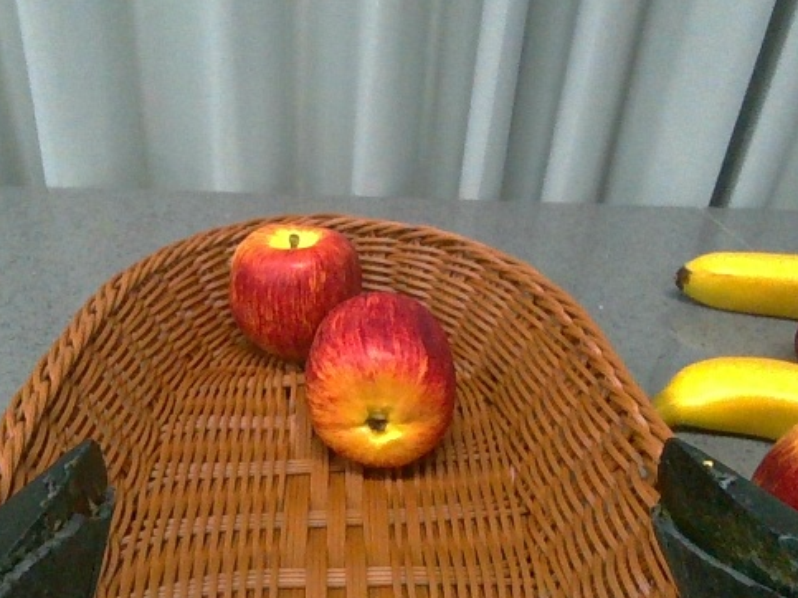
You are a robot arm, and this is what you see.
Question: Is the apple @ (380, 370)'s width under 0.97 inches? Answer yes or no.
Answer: no

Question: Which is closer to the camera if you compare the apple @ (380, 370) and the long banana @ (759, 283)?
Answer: the apple

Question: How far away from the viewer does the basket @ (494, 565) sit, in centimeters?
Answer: 24.8 centimeters

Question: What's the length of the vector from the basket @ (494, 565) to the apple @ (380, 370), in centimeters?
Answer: 8.5 centimeters

